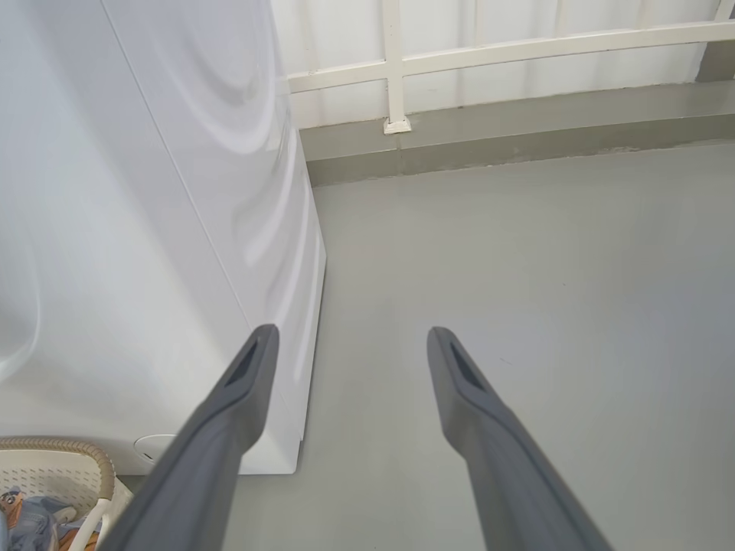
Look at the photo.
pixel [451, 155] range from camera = 0.92 m.
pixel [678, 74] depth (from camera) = 1.01 m.
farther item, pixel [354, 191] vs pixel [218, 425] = Pixel [354, 191].
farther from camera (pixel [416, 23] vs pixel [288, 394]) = Pixel [416, 23].
